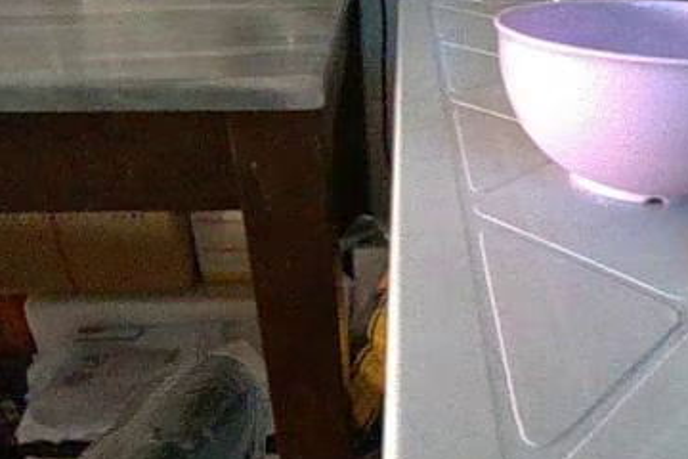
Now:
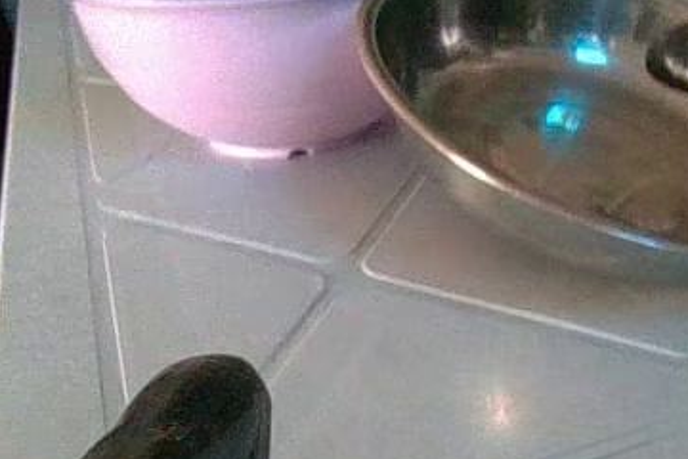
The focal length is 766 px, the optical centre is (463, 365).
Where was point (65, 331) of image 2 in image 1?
[454, 309]
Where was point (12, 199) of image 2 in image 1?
[403, 193]
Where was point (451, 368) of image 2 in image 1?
out of view
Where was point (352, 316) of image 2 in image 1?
out of view
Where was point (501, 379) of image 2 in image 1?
out of view
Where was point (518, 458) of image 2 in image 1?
out of view
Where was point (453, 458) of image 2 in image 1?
out of view
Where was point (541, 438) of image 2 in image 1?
out of view
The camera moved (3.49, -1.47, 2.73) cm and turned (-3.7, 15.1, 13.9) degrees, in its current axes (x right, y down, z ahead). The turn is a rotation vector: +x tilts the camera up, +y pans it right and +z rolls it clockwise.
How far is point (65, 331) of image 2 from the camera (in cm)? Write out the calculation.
In image 1: (454, 309)
Lens distortion: small
Corrected for the turn = (454, 309) rotated by (3.7, -15.1, -13.9) degrees = (227, 285)
Parallax in x = 227 - 65 = 162 px
Pixels from centre = 227 - 463 = -236 px
Depth = (focal length * move right - pixels from centre * move ahead) / parallax = (766 * 3.49 - (-236) * 2.73) / 162 = (2673.34 - (-644.28)) / 162 = 3317.62 / 162 = 20.5 cm
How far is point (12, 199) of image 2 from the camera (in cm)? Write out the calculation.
In image 1: (403, 193)
Lens distortion: too large to triangulate
Estimated depth ≈ 26.6 cm
